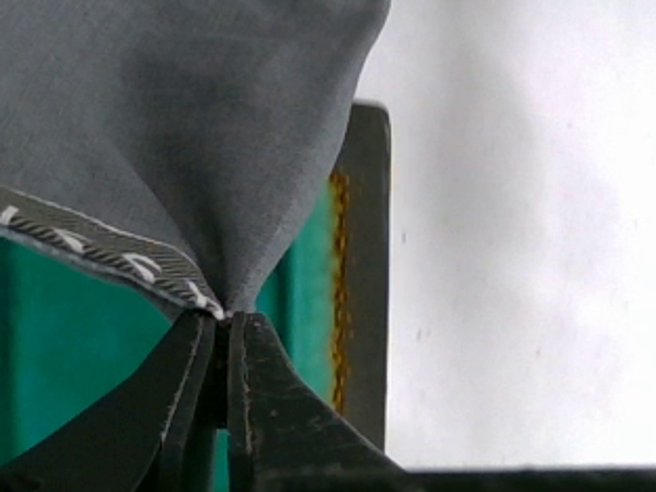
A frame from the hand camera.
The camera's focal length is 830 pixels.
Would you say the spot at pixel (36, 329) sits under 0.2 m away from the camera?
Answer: No
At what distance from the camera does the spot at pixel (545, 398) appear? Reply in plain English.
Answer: It's 0.484 m away.
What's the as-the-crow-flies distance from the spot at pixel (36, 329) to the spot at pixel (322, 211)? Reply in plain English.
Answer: The distance is about 0.126 m.
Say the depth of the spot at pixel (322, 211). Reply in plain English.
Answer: Close to 0.337 m.
